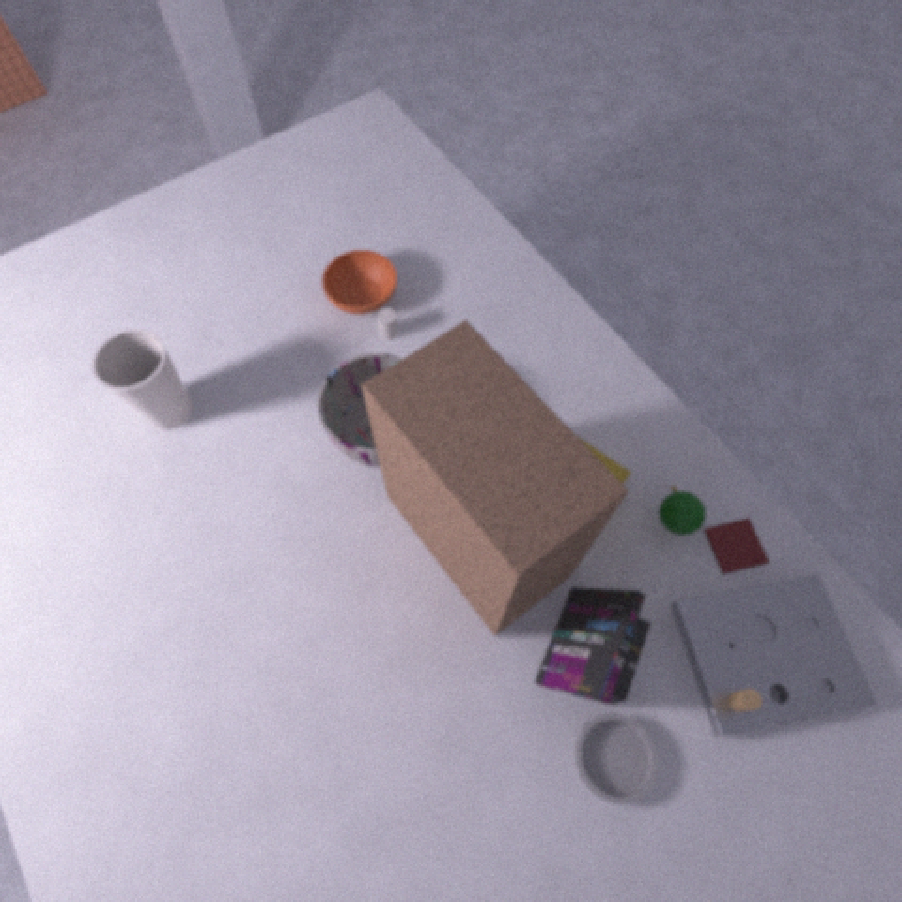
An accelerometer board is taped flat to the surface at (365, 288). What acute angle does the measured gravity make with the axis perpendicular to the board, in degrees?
1
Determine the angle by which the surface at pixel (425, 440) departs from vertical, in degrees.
89
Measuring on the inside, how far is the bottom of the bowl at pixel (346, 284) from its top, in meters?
0.028
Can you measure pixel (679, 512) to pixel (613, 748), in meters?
0.219
